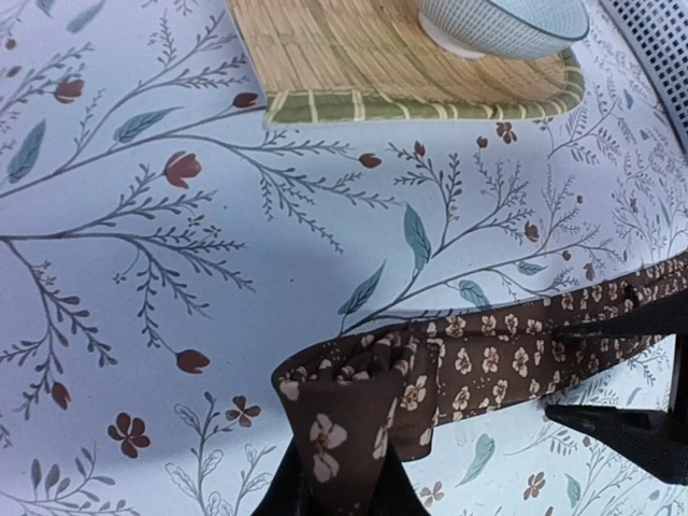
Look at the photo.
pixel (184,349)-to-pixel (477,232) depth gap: 0.05 metres
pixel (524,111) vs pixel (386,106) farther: pixel (524,111)
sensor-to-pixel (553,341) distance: 0.16 metres
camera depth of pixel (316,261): 0.14 metres
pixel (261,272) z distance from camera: 0.14 metres
